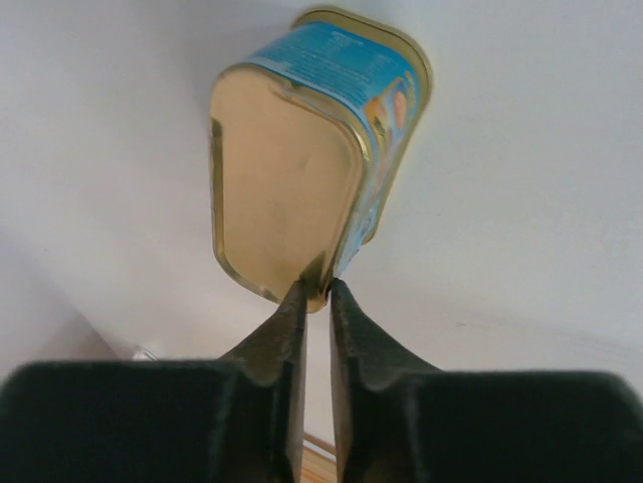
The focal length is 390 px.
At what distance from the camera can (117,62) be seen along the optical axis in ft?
0.625

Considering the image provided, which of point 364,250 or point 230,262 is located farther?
point 364,250

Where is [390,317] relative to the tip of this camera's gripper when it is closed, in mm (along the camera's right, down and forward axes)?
(38, 25, 67)

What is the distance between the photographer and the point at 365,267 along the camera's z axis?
199 millimetres

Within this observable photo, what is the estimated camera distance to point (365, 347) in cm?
8.4

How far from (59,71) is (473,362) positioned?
276 millimetres

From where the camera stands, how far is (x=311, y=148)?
104mm

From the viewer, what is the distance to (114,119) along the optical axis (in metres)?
0.219

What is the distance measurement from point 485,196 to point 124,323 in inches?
17.45

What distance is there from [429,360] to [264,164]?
16.3cm

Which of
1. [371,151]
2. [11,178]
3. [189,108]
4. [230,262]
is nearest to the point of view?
[371,151]

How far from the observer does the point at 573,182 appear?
0.127 m

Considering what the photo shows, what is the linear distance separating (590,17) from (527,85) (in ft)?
0.068

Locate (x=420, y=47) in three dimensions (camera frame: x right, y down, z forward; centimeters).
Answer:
(3.0, -6.1, 12.3)

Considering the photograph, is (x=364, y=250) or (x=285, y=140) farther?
(x=364, y=250)

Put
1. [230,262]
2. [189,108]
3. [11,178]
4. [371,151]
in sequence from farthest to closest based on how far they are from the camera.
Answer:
1. [11,178]
2. [189,108]
3. [230,262]
4. [371,151]

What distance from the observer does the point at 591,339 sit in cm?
16.3

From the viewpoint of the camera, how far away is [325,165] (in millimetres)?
106

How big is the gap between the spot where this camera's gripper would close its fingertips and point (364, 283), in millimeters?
63

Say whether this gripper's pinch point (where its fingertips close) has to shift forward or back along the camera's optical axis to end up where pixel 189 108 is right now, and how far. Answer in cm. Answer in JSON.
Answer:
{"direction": "forward", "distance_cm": 3.7}

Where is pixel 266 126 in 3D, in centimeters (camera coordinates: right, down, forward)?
(-1.6, -3.1, 10.6)

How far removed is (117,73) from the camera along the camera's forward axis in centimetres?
19.5

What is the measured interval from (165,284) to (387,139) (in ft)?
0.899

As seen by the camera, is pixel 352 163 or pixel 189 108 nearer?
pixel 352 163

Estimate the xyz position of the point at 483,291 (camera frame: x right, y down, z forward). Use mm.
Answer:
(71, 22, 174)

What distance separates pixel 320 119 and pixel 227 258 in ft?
0.248

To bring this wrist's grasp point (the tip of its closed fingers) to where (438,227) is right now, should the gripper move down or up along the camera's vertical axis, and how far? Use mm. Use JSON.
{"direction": "up", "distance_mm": 22}
